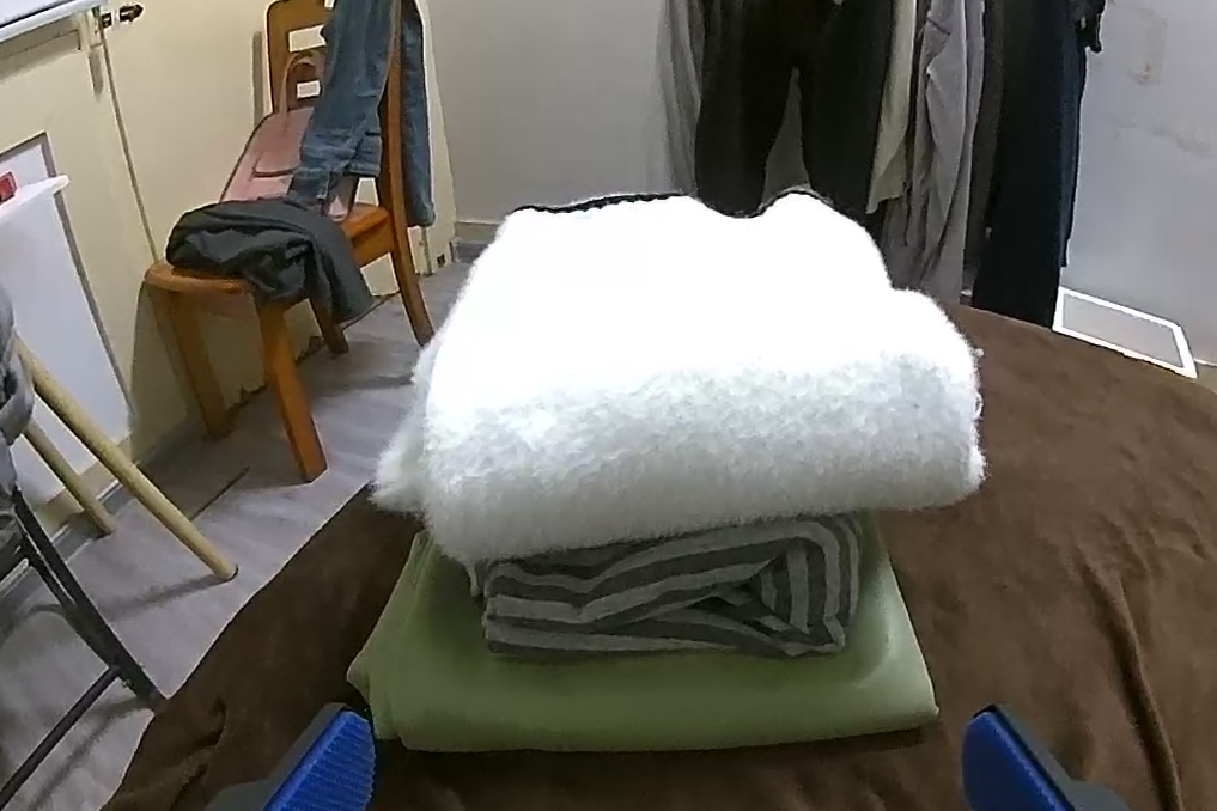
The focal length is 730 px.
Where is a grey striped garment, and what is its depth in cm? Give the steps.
Position in the image: (665, 599)
Edge pixels: (482, 625), (863, 579)
Size in pixels = √((863 − 482)² + (625 − 579)²) = 384 px
True size ≈ 19.5 cm
Depth = focal length × true size ÷ size in pixels = 730 × 19.5 ÷ 384 = 37.1 cm
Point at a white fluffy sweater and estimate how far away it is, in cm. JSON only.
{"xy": [689, 372], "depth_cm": 30.7}
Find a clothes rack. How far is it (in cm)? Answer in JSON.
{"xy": [905, 49], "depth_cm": 83.6}
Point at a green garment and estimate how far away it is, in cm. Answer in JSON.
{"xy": [653, 701], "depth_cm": 34.8}
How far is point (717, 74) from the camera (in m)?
1.00
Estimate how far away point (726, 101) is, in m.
1.02
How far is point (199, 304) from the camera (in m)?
1.01
